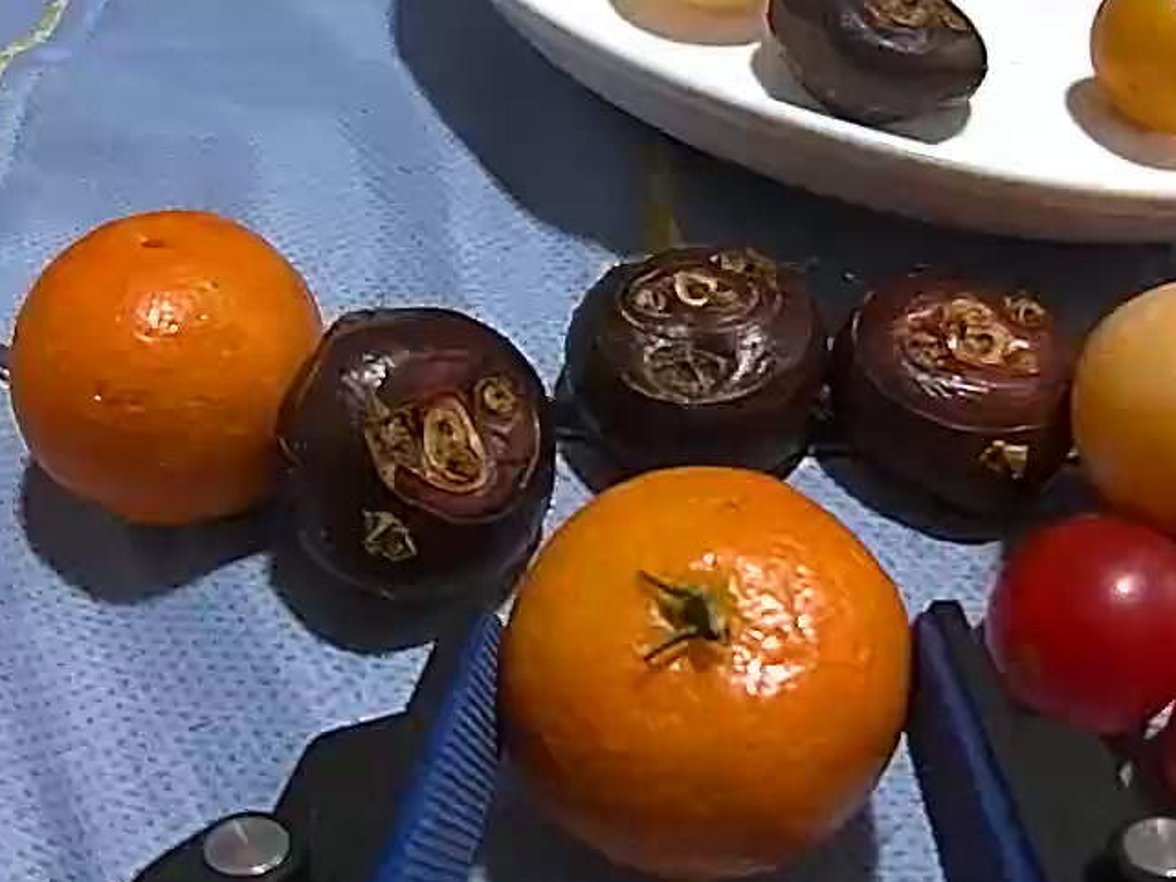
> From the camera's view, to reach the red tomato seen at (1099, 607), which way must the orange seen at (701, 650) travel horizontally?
right
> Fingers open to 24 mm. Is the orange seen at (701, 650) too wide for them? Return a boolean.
true
